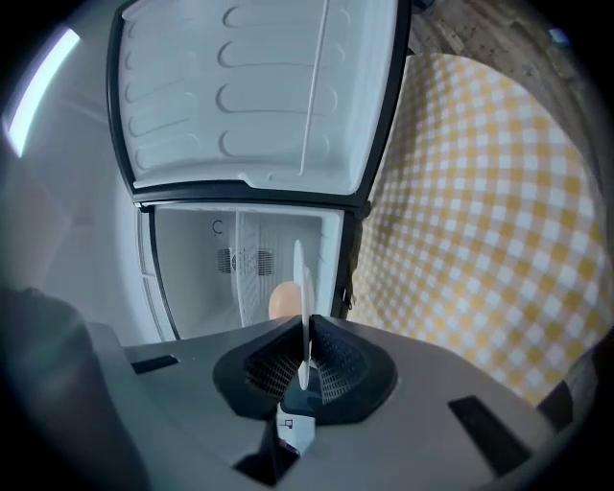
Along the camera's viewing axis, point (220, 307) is 19 inches out.
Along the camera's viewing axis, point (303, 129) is 6 inches out.
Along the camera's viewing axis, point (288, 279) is 20 inches out.
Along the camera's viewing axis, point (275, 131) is 6 inches out.
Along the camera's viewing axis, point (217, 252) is 18 inches out.
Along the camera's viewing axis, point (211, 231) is 18 inches out.
